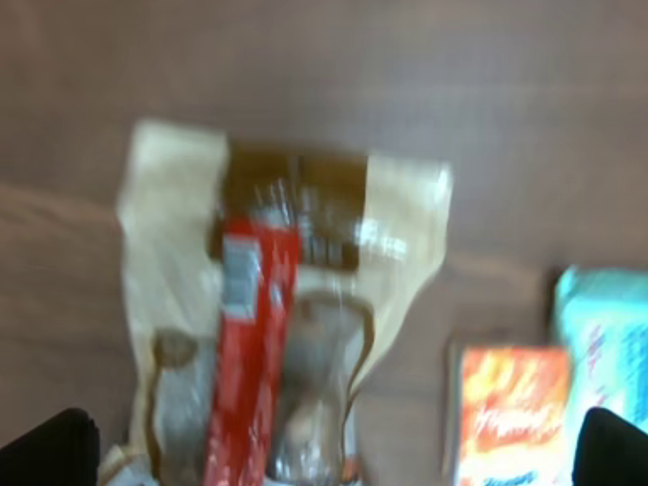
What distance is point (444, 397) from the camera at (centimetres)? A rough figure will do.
Around 29 cm.
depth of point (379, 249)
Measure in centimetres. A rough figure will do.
Around 27 cm.
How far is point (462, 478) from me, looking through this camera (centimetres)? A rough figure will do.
Around 26 cm.
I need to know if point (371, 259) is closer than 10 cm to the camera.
No.
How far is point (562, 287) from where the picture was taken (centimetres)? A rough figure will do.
Around 27 cm.
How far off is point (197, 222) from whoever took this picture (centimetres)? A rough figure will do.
Around 26 cm.
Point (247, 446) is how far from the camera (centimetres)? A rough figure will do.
Around 25 cm.
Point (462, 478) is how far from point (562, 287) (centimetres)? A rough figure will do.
Around 10 cm.
